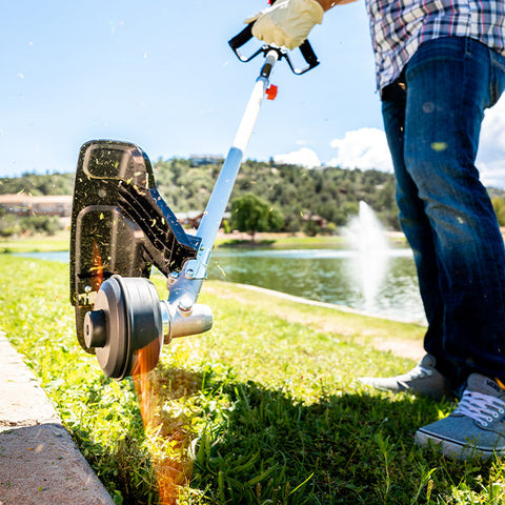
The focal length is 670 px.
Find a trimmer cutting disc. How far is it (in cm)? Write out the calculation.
Location: (125, 325)
Opposite edges: (120, 379), (129, 278)
Size in the image = √((129 − 120)² + (379 − 278)²) = 101 px
Real size ≈ 11.8 cm
Depth = focal length × real size / size in the image = 670 × 11.8 / 101 = 78.3 cm
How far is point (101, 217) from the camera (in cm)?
97.1
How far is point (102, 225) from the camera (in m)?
0.976
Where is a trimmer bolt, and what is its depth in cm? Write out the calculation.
Location: (95, 328)
Opposite edges: (95, 310), (96, 346)
Size in the image = √((96 − 95)² + (346 − 310)²) = 36 px
Real size ≈ 4.2 cm
Depth = focal length × real size / size in the image = 670 × 4.2 / 36 = 78.2 cm
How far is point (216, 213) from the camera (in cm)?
92.2
